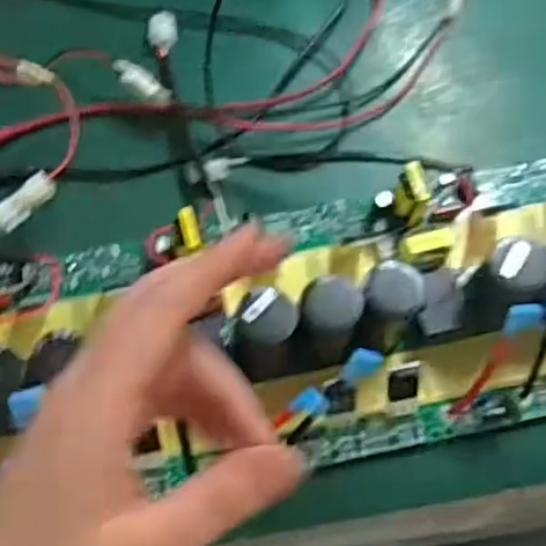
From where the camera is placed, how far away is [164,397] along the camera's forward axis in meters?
0.293

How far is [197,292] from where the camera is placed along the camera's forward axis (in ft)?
0.845

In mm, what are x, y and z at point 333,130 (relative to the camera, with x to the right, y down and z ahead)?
(34, -84, 480)

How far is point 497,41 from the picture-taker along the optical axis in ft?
1.670

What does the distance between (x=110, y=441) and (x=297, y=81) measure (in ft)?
1.010

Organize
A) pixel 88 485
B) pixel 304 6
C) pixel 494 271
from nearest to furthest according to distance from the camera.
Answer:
pixel 88 485, pixel 494 271, pixel 304 6

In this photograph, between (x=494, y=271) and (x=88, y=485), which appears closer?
(x=88, y=485)

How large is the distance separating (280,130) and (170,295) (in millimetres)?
240

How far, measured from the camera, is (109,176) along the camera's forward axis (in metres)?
0.456

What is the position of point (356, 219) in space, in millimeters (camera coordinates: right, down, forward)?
(44, -30, 455)

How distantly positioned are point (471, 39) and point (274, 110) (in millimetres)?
130

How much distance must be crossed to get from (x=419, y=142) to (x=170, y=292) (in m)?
0.267

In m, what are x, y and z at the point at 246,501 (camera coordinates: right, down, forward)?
(-0.009, 0.070, 0.252)

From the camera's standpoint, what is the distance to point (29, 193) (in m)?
0.412

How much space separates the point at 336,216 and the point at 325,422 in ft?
0.383

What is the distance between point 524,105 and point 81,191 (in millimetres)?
264

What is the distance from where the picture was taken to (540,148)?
481 mm

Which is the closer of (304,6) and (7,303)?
(7,303)

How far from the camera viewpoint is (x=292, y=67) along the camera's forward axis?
497 mm

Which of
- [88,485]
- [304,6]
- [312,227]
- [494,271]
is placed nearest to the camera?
[88,485]

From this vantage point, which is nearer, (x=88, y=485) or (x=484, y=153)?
(x=88, y=485)

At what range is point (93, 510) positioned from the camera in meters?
0.239

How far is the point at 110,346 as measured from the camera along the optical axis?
0.815ft
